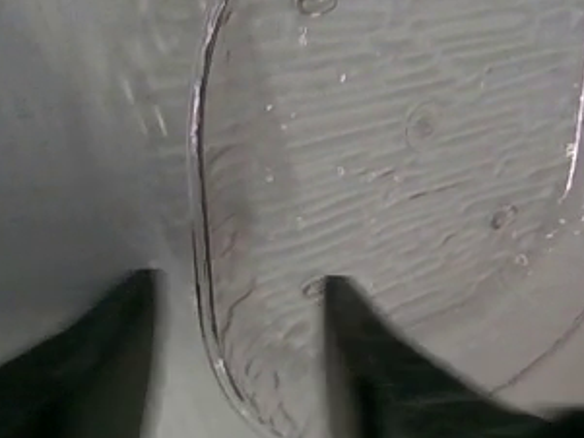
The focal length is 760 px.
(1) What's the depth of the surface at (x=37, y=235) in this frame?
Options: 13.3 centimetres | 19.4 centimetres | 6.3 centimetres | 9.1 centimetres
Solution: 13.3 centimetres
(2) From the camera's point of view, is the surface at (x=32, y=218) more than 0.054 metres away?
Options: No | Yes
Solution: Yes
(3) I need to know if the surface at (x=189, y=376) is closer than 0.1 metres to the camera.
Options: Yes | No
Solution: No
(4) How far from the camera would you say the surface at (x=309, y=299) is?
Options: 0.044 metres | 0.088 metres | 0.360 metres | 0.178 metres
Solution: 0.178 metres
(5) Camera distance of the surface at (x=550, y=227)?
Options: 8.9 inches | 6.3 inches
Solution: 8.9 inches
